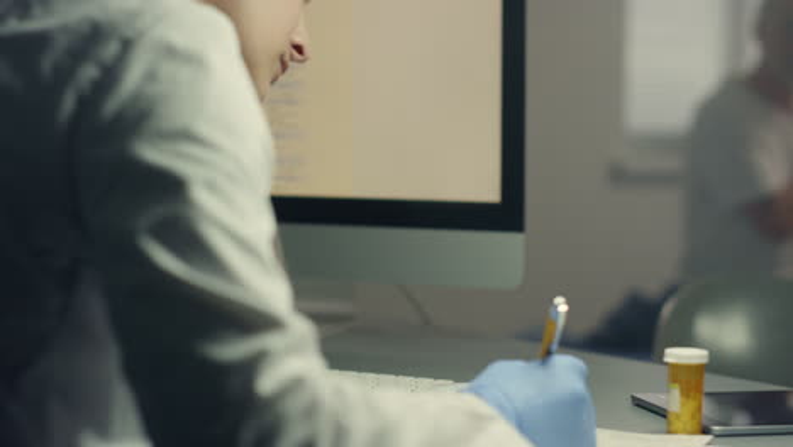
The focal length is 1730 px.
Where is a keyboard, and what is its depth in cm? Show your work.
Location: (399, 381)
Edge pixels: (331, 373), (461, 388)
Size in pixels = sqrt((461 - 331)^2 + (388 - 373)^2) = 131 px
Actual size ≈ 13.0 cm
Depth = focal length * actual size / size in pixels = 1730 * 13.0 / 131 = 171.7 cm
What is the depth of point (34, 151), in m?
1.021
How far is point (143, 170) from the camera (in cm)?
99.6
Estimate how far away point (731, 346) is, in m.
2.130
